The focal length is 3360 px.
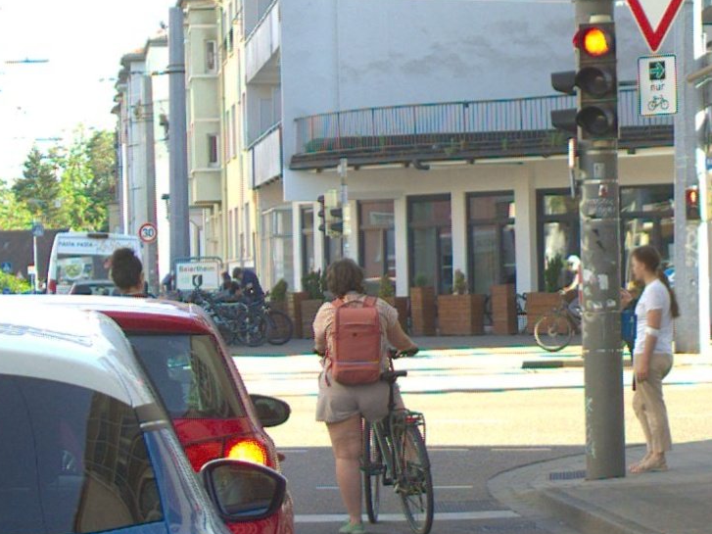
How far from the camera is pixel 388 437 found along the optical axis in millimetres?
20388

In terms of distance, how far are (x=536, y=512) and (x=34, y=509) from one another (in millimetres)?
16050

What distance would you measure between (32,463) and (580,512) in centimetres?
1574

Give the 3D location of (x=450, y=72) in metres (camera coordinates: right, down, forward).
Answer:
(2.09, -4.25, 74.10)

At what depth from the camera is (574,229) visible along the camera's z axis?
70584 millimetres

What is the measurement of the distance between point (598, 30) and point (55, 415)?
226 ft

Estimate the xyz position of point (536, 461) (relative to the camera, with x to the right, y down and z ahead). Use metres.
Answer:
(1.43, 1.53, 26.73)

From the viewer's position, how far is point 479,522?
21187 mm

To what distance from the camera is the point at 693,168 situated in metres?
68.3

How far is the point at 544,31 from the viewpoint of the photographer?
74326mm

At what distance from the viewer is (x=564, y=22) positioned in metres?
74.4

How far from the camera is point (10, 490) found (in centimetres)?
579

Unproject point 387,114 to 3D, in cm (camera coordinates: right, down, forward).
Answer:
(70, -334, 7396)

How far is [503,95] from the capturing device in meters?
74.2

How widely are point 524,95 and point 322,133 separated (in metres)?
4.54

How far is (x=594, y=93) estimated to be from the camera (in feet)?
244
